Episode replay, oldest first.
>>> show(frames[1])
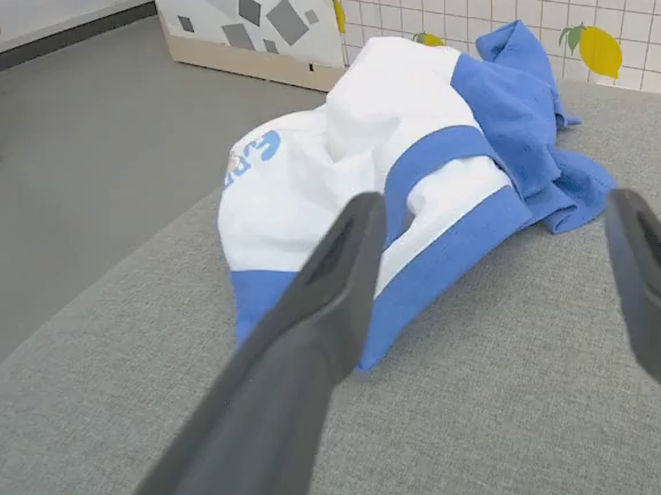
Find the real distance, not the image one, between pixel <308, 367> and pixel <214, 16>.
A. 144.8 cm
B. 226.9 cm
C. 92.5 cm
A.
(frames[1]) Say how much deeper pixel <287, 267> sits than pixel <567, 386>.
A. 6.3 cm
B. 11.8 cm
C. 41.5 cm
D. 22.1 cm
A.
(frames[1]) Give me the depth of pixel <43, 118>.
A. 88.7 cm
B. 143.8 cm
B.
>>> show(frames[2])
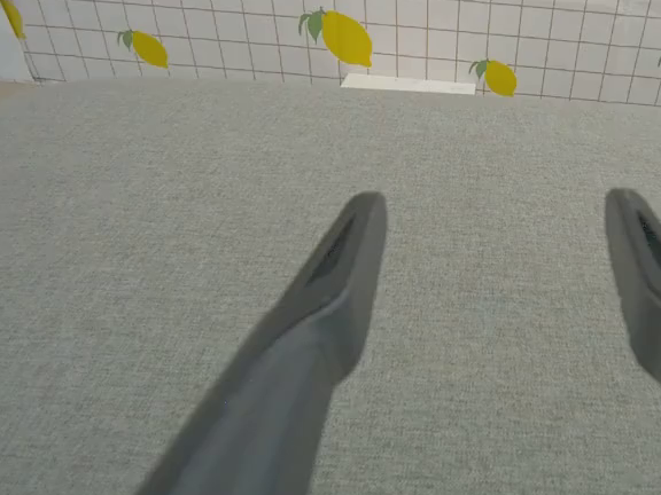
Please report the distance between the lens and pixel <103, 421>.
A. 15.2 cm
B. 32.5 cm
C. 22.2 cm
C.
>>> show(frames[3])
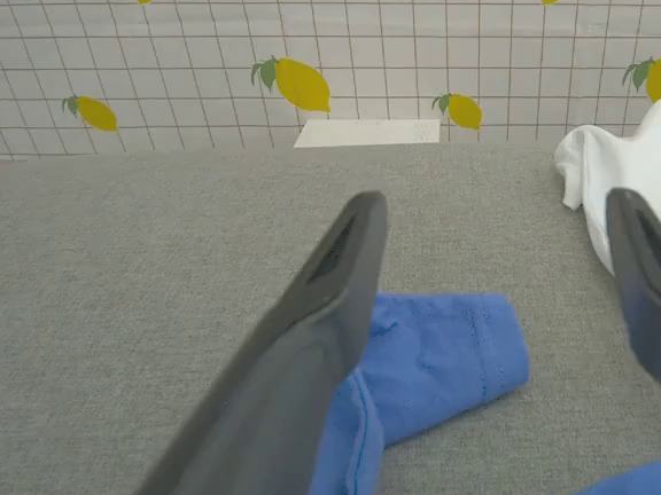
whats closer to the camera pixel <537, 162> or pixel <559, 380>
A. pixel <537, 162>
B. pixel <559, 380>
B.
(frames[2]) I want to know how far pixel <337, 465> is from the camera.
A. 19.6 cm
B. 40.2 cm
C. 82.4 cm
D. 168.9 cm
A.
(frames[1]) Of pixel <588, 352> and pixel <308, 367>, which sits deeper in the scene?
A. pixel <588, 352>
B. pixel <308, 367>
A.
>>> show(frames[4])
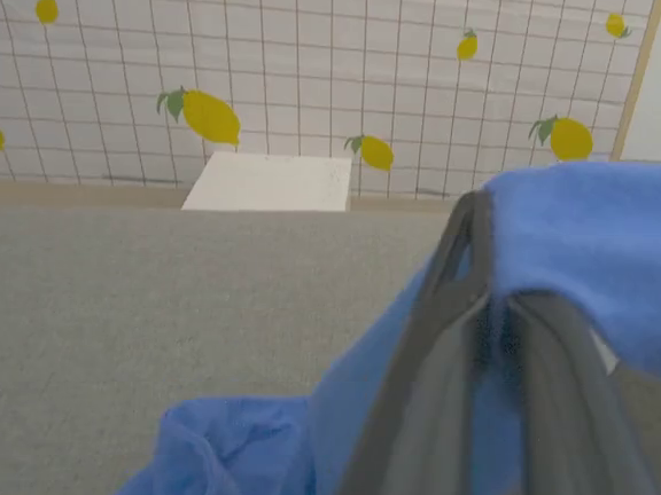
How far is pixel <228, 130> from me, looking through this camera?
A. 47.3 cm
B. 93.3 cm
B.
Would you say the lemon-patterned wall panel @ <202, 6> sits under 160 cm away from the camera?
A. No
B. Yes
B.
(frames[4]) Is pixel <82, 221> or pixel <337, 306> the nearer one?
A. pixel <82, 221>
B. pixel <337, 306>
B.
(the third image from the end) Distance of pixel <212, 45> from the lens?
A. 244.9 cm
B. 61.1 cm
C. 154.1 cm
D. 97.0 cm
D.
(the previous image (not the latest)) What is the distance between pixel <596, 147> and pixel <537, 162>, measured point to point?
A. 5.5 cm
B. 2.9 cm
A.
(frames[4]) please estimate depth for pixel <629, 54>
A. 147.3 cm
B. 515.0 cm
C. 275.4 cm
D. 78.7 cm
D.
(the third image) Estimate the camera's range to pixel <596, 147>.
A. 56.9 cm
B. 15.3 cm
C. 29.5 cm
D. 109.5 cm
C.
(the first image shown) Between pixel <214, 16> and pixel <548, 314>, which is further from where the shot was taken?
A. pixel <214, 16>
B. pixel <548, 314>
A.
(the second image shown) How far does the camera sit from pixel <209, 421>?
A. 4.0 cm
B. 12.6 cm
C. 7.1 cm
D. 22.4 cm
C.
